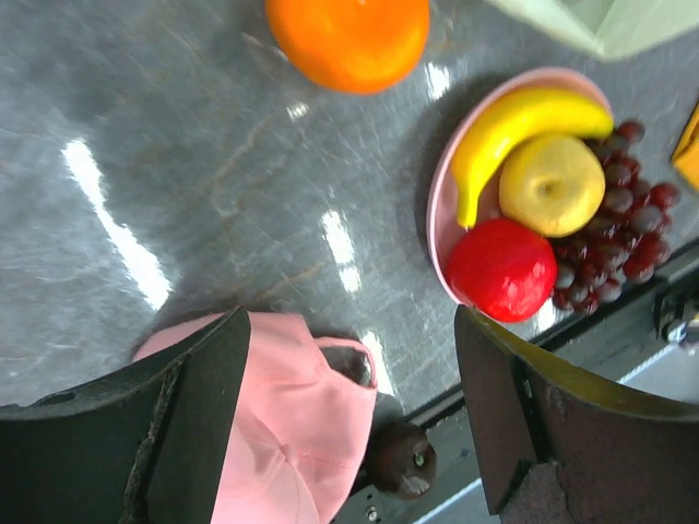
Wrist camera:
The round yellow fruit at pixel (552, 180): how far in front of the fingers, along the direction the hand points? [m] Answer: ~0.148 m
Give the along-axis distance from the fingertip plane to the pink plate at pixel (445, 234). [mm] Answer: ~144 mm
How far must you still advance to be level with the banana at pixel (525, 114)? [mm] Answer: ~182 mm
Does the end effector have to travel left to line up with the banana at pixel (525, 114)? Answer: No
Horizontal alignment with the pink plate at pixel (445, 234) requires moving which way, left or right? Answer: Right
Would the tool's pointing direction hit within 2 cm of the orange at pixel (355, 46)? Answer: No
